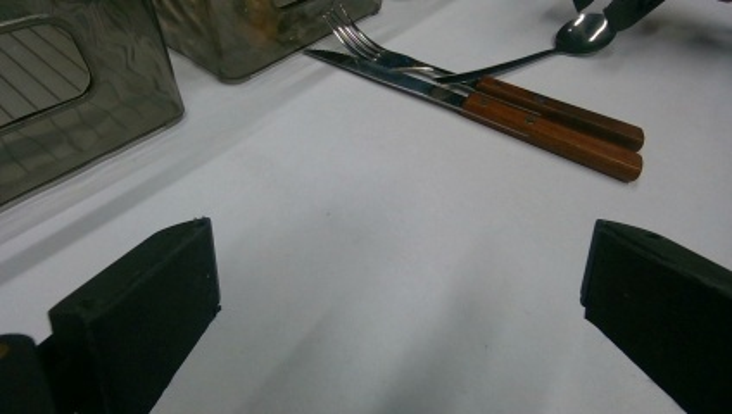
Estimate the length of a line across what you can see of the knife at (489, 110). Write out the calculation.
Real size ~ 18.0 cm
Edge pixels: (350, 55), (640, 171)
Size in pixels = sqrt((640 - 350)**2 + (171 - 55)**2) = 312 px
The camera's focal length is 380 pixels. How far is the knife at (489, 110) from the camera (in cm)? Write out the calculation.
Depth = focal length * real size / size in pixels = 380 * 18.0 / 312 = 21.9 cm
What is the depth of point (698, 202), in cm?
20.1
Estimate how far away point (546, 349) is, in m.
0.141
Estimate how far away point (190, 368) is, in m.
0.122
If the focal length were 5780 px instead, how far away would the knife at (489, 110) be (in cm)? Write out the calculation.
Depth = focal length * real size / size in pixels = 5780 * 18.0 / 312 = 333.5 cm
